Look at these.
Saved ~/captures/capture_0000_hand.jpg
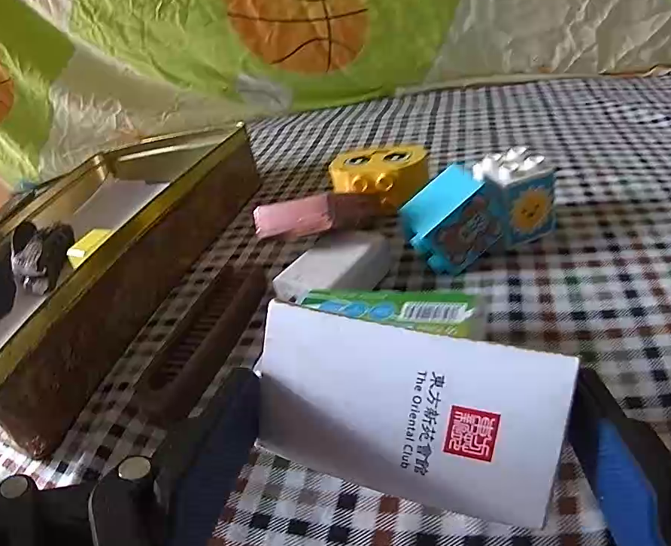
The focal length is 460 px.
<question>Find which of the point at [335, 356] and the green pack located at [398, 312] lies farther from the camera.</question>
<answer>The green pack located at [398, 312].</answer>
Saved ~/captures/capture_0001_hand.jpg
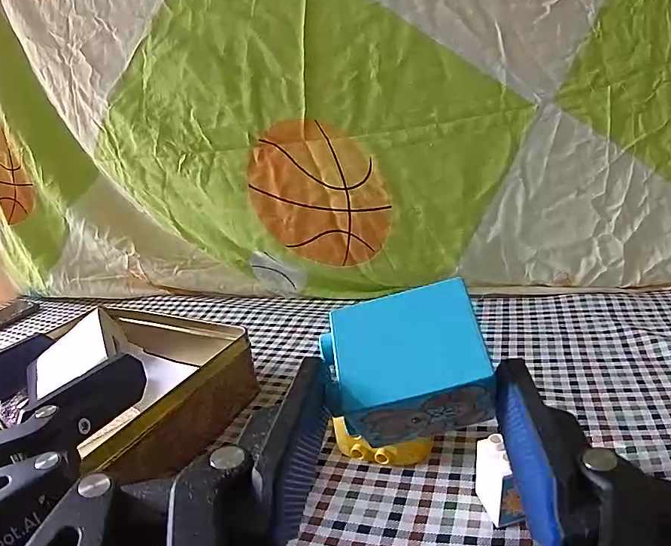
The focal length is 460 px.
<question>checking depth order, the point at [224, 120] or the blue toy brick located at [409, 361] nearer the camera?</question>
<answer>The blue toy brick located at [409, 361] is in front.</answer>
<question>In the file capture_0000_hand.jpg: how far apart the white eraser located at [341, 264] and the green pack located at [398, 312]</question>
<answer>I get 0.052 m.</answer>
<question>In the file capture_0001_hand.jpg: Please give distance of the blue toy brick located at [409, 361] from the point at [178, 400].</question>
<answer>approx 0.210 m</answer>
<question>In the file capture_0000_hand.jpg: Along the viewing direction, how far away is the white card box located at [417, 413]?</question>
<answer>Estimated at 0.097 m.</answer>
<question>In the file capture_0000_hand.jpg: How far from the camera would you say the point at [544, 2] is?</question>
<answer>The point at [544, 2] sits about 0.396 m away.</answer>
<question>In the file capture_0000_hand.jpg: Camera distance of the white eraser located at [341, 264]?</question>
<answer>About 0.214 m.</answer>
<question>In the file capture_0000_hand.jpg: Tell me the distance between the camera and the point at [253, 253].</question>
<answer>Close to 0.286 m.</answer>
